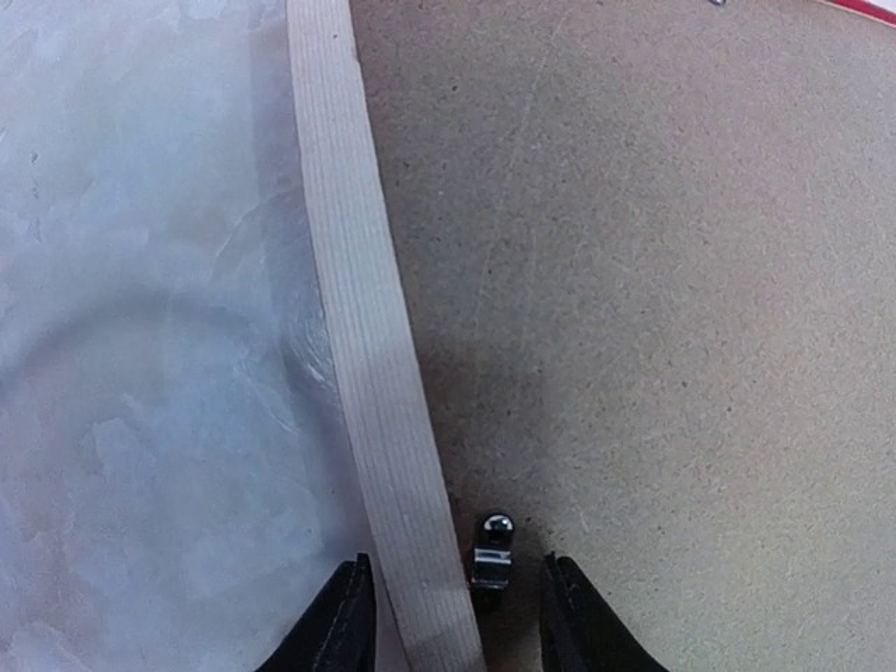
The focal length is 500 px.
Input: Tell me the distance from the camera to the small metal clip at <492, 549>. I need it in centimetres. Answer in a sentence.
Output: I'd estimate 10 centimeters.
